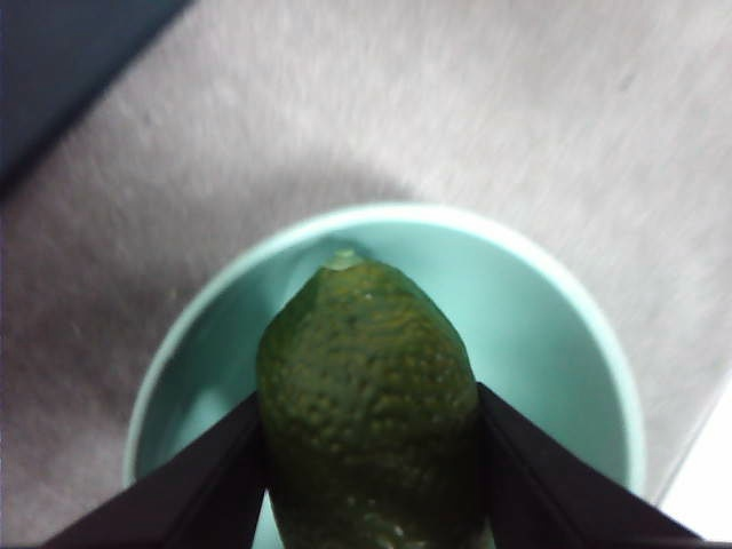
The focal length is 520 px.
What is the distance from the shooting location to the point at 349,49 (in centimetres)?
18.5

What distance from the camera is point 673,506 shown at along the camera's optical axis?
0.653 ft

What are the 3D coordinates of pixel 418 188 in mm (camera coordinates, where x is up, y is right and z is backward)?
(31, 16, -186)

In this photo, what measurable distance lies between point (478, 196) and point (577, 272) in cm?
4.8

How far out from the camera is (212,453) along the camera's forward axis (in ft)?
0.296

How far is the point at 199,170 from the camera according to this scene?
169mm

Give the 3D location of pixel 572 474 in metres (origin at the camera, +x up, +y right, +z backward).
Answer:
(-0.031, 0.031, -0.082)

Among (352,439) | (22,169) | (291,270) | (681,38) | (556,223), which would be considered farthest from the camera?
(681,38)

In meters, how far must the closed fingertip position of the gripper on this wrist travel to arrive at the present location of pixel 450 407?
0.032

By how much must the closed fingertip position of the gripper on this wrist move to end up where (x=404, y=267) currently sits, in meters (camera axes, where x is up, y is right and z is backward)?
(0.032, 0.008, -0.027)

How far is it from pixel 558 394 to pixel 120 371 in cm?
12.9

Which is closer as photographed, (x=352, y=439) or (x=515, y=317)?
(x=352, y=439)

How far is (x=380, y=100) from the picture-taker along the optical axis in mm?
186

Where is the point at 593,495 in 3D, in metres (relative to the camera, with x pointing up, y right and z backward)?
(-0.032, 0.032, -0.076)

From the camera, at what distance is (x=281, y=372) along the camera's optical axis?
98 millimetres

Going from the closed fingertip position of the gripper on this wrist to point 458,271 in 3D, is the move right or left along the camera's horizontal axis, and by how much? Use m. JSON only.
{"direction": "right", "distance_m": 0.023}

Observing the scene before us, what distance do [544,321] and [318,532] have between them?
8.1 centimetres

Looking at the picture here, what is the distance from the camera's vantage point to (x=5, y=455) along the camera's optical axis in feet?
0.492

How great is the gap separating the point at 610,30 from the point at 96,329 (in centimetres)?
22.1

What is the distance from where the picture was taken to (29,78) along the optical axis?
0.522ft

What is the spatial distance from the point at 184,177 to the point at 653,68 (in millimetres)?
190

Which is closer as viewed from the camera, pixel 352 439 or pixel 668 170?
pixel 352 439

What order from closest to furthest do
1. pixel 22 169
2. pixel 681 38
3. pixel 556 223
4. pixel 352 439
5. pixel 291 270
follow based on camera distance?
pixel 352 439
pixel 291 270
pixel 22 169
pixel 556 223
pixel 681 38

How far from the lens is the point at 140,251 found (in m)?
0.163

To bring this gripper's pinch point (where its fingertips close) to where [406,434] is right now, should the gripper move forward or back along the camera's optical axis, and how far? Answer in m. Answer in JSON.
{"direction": "back", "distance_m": 0.034}

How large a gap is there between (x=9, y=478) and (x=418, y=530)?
5.08 inches

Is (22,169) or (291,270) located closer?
(291,270)
